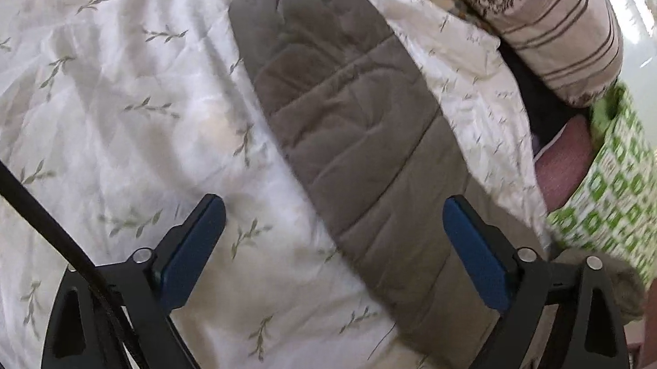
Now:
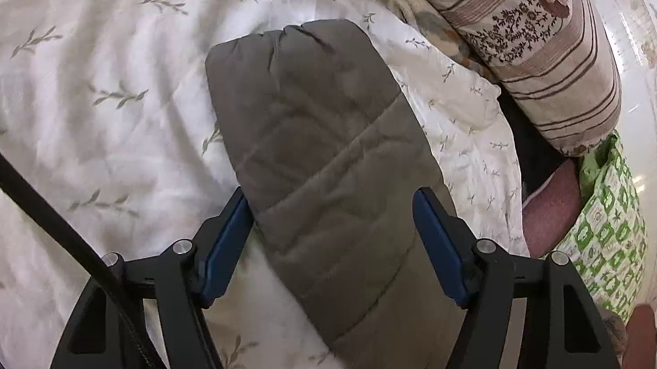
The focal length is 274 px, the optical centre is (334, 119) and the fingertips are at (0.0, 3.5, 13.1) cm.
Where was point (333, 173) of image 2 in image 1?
[331, 86]
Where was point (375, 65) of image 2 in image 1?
[369, 11]
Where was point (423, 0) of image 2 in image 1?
out of view
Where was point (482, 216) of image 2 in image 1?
[489, 157]
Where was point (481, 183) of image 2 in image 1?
[487, 126]
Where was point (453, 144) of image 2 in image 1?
[455, 87]
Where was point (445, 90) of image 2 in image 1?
[443, 40]
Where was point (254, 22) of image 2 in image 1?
out of view
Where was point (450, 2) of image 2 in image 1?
out of view
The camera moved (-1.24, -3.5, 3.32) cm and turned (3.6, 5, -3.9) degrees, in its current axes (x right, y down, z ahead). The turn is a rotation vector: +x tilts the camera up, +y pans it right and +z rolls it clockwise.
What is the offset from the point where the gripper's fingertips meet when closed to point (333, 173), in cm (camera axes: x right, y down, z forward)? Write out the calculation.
Match in image 1: (331, 86)
Lens distortion: small
Without the rotation = (331, 86) rotated by (-3.6, -5, 3.9) degrees = (309, 102)
Shift in y = 102 - 173 = -71 px
Pixels from centre = 102 - 119 = -17 px
Depth = (focal length × move down - pixels from centre × move ahead) / shift = (274 × (-3.5) - (-17) × 3.32) / (-71) = (-959 - (-56.44)) / (-71) = -902.56 / (-71) = 12.7 cm
Right of the camera = (x - centre x) × depth / focal length = (333 - 334) × 12.7 / 274 = 0.0 cm
Down from the camera = (y - centre y) × depth / focal length = (173 - 119) × 12.7 / 274 = 2.5 cm
Offset = (right, down, depth) - fingertips = (0.0, 2.5, 12.7) - (0.0, 3.5, 13.1) = (0.0, -1.0, -0.4) cm
Is that point where the fingertips would close? yes
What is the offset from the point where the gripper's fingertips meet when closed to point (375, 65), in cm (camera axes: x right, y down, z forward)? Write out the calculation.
Match in image 1: (369, 11)
Lens distortion: too large to triangulate
Estimated depth ≈ 17.0 cm
Right of the camera = (x - centre x) × depth / focal length = (375 - 334) × 17.0 / 274 = 2.5 cm
Down from the camera = (y - centre y) × depth / focal length = (65 - 119) × 17.0 / 274 = -3.4 cm
Offset = (right, down, depth) - fingertips = (2.5, -3.4, 17.0) - (0.0, 3.5, 13.1) = (2.5, -6.9, 3.9) cm
Is that point where the fingertips would close? no
